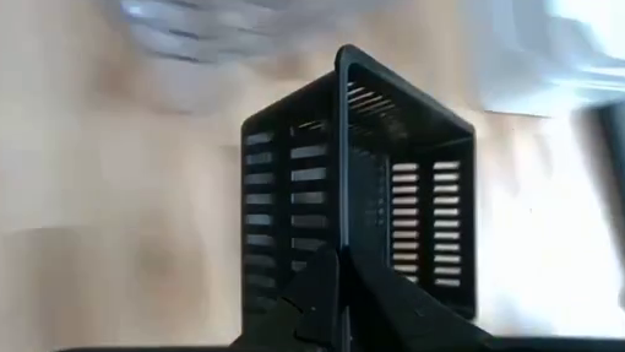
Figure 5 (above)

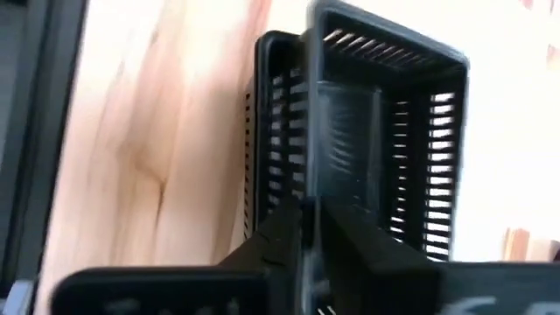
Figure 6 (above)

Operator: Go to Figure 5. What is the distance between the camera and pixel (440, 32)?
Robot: 15.1 in.
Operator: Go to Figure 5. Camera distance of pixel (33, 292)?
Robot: 9.3 in.
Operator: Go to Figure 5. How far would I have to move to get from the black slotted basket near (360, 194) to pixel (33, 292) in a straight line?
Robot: 8.2 in.
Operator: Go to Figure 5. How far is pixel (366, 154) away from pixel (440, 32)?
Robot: 9.1 in.
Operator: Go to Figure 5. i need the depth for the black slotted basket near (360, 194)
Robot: 8.1 in.
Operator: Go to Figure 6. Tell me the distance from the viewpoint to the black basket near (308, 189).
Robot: 3.9 in.
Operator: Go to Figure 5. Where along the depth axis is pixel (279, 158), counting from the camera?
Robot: 5.7 in.
